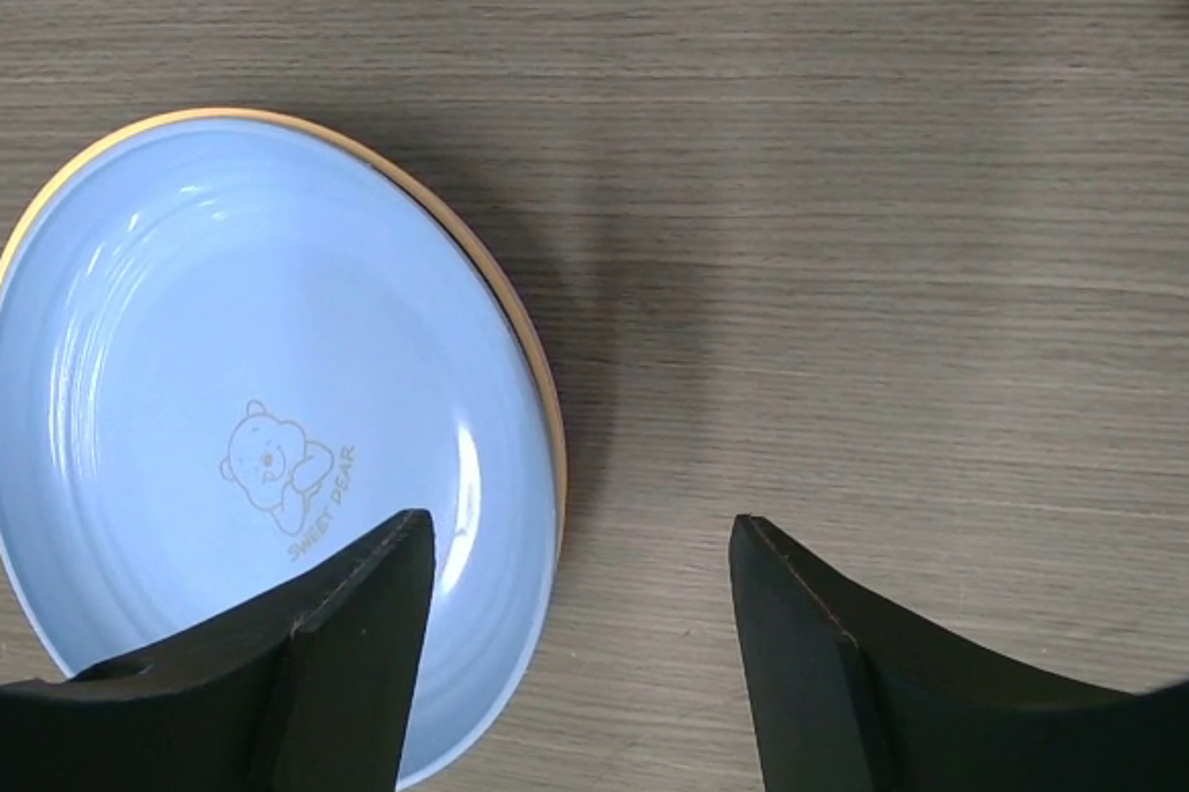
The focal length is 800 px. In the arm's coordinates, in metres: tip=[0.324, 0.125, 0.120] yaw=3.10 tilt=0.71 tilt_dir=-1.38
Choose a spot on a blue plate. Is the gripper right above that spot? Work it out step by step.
Blue plate: pixel (255, 352)
Where the gripper would land: (647, 431)
Gap right in the picture ≈ -0.125 m
Gap up in the picture ≈ 0.023 m
Picture right, in the arm's axes = (cos(yaw), sin(yaw)) = (cos(3.10), sin(3.10)) = (-0.999, 0.042)
Picture up, in the arm's axes = (-sin(yaw), cos(yaw)) = (-0.042, -0.999)
Move = gap right × picture right + gap up × picture up = -0.125 × (-0.999, 0.042) + 0.023 × (-0.042, -0.999) = (0.124, -0.028) m
Target = tip + move = (0.324, 0.125) + (0.124, -0.028) = (0.448, 0.097) m
Length of the move = √(0.124² + (-0.028)²) = 0.127 m
Lined up (within 0.02 m)? 0.127 ≥ 0.02, so no
